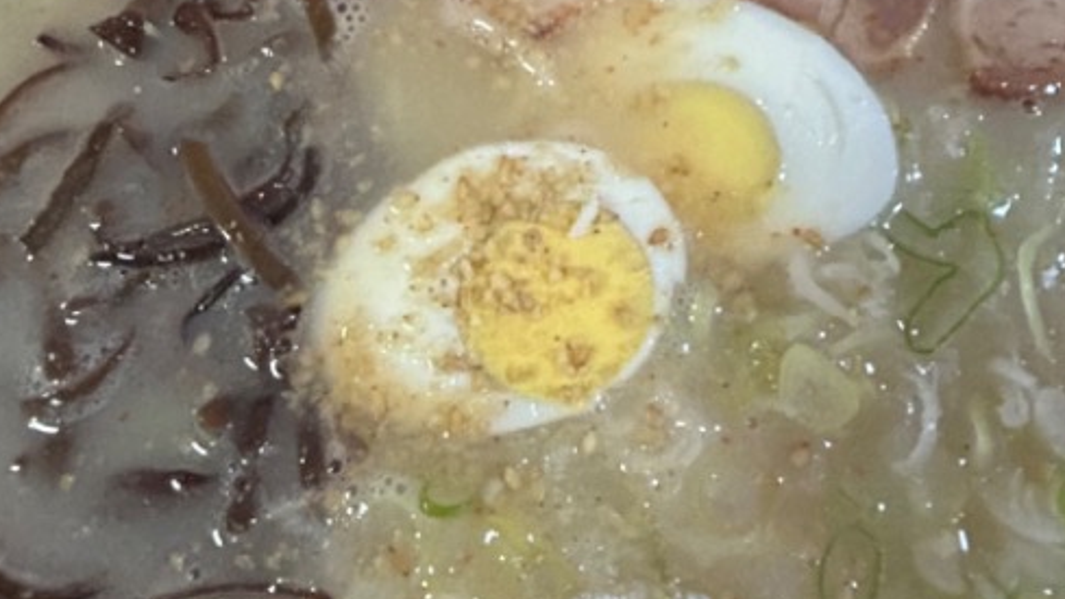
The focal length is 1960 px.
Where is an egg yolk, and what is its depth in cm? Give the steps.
Location: (554, 306)
Edges: (458, 314), (652, 299)
Apparent size = √((652 - 458)² + (314 - 299)²) = 195 px
Physical size ≈ 2.7 cm
Distance from the camera = focal length · physical size / apparent size = 1960 · 2.7 / 195 = 27.1 cm
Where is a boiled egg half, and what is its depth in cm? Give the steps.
Location: (499, 292)
Edges: (323, 362), (676, 218)
Apparent size = √((676 - 323)² + (362 - 218)²) = 381 px
Physical size ≈ 5.4 cm
Distance from the camera = focal length · physical size / apparent size = 1960 · 5.4 / 381 = 27.8 cm
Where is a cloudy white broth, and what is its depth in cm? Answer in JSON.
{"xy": [595, 319], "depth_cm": 27.5}
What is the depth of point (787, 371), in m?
0.273
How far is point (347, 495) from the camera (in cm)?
27.0
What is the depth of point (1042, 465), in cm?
26.6
